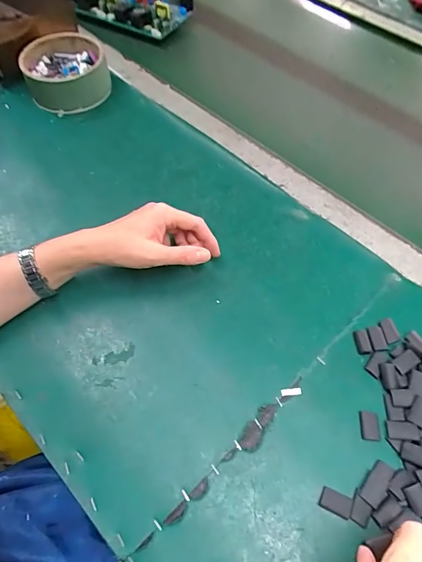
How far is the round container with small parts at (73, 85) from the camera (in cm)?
56.9
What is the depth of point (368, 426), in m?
0.346
